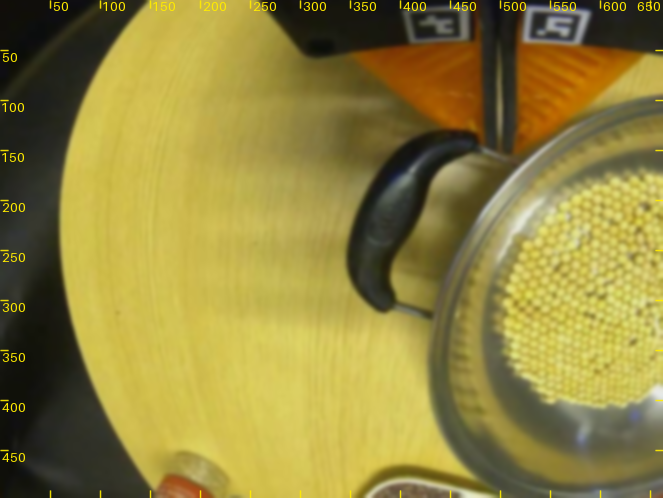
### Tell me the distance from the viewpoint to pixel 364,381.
23.0 cm.

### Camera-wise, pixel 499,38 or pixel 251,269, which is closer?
Pixel 499,38.

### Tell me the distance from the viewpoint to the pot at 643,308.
15.9 cm.

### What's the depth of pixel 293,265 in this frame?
21.5 cm.

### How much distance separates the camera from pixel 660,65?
12.8 cm.

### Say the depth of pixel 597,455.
16.0 cm.

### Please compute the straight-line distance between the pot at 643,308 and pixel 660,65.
16.6 cm.

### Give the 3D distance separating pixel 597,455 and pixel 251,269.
25.1 cm.

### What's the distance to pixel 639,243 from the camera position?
15.2 cm.

